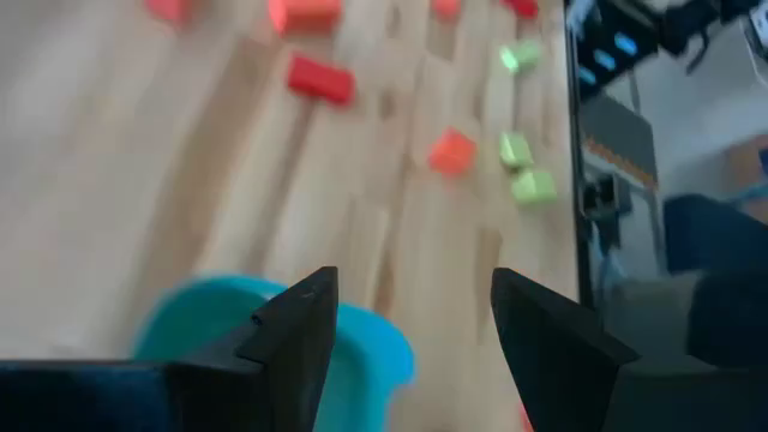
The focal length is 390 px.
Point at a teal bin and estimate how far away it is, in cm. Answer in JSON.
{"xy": [372, 355], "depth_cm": 26.2}
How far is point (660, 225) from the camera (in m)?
1.215
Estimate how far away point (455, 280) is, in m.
0.353
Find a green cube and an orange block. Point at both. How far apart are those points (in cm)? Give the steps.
Green cube: at (534, 190), depth ~ 39.7 cm
Orange block: at (451, 156), depth ~ 36.8 cm
Gap in the image plane ~ 9.4 cm
Depth gap = 39.7 - 36.8 = 2.9 cm
Distance = sqrt(gap in the image plane**2 + depth gap**2) = sqrt(9.4**2 + 2.9**2) = 9.8 cm
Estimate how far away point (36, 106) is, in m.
0.260
